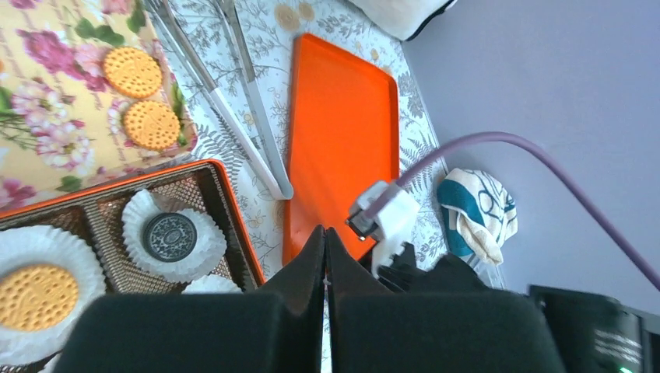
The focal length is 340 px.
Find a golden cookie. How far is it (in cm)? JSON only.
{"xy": [37, 287], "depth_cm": 24.7}
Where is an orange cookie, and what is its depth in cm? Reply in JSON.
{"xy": [149, 116], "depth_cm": 31.4}
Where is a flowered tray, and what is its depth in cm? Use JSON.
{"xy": [67, 149], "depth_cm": 27.9}
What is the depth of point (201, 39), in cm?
37.0
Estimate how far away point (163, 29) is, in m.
0.345
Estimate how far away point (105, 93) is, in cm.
30.2
